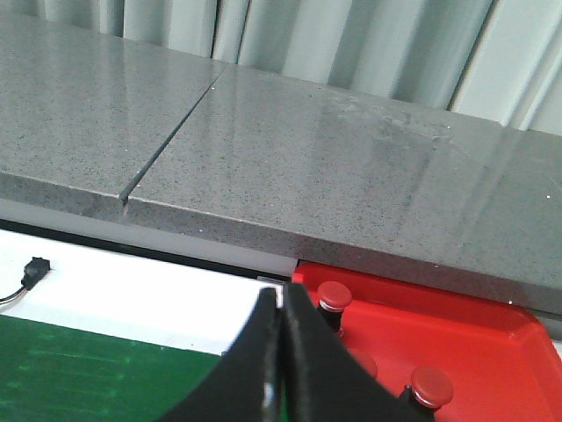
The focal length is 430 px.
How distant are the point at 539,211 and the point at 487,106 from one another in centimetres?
44.3

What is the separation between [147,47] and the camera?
1.033 meters

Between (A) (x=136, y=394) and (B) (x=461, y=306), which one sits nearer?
(A) (x=136, y=394)

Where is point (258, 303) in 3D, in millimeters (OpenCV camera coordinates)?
(-5, 24, 101)

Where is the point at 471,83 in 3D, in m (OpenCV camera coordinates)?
(0.463, -0.279, 1.043)

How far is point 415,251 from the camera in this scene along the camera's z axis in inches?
21.28

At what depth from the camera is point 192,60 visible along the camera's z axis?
102.3 cm

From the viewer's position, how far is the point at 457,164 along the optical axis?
31.67 inches

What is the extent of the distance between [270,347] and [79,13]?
3.879 ft

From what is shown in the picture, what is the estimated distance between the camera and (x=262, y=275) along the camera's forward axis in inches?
22.97

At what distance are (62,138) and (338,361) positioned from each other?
0.614 m

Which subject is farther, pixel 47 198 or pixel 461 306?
pixel 461 306

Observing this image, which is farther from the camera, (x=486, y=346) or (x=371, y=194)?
(x=371, y=194)

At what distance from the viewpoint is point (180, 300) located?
20.62 inches

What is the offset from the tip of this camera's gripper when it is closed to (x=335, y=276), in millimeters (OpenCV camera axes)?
(71, 65, 438)

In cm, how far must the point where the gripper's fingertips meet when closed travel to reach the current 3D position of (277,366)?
3.7

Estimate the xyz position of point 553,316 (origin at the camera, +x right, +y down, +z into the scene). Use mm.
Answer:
(361, 152, 572)

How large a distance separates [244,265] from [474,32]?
81.5cm

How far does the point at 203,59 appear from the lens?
1049 millimetres

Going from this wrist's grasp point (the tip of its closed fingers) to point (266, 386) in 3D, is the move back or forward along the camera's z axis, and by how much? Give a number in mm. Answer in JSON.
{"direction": "back", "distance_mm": 47}

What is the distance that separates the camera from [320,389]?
68 millimetres

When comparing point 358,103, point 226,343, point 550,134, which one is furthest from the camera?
point 550,134

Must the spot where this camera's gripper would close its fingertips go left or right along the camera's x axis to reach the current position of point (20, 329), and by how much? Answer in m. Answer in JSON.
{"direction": "left", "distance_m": 0.222}

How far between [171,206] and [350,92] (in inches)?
26.81

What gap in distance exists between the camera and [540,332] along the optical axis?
1.807 ft

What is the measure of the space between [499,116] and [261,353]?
3.784 feet

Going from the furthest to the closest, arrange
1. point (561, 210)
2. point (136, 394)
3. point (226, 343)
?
point (561, 210) > point (226, 343) > point (136, 394)
